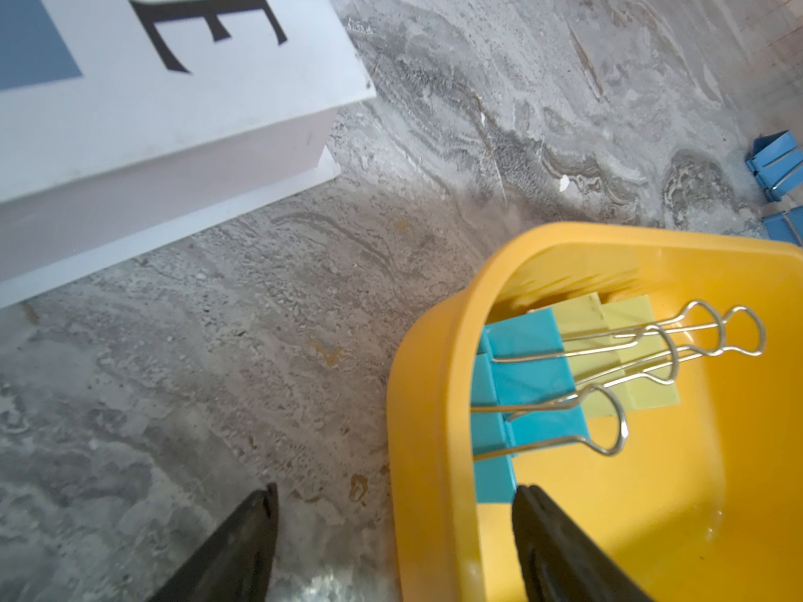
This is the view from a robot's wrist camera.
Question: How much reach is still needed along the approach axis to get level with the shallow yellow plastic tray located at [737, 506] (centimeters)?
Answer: 6.1 centimeters

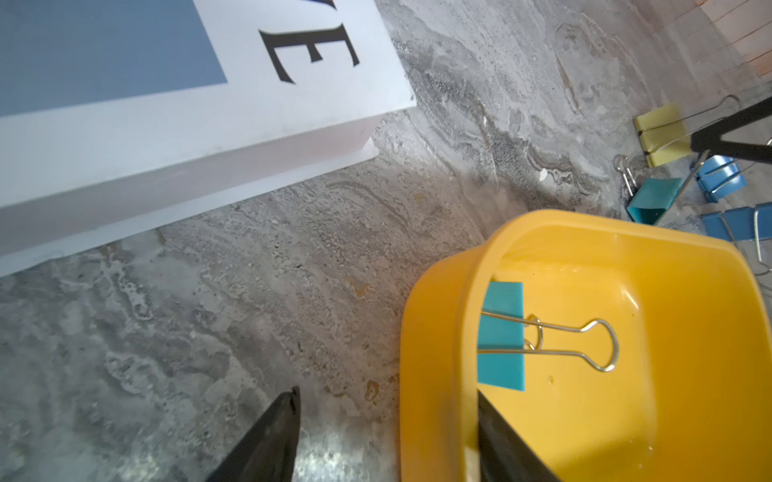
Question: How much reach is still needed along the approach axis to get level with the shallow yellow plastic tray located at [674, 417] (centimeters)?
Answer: 5.6 centimeters

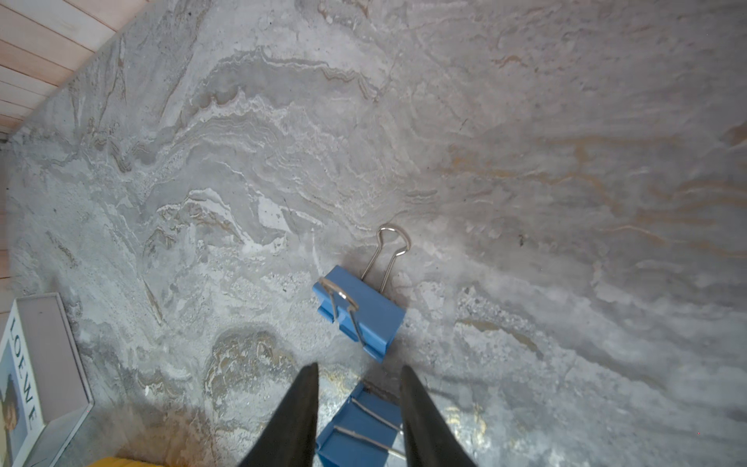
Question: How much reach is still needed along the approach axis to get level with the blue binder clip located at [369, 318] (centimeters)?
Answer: 4.5 centimeters

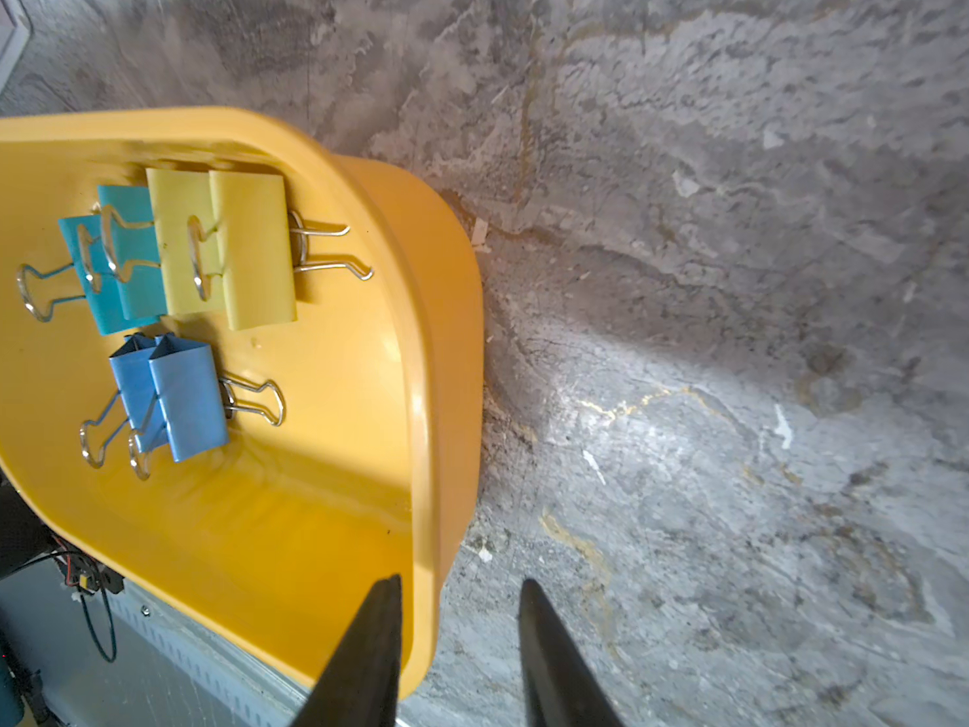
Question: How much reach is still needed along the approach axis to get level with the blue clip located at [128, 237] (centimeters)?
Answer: 11.4 centimeters

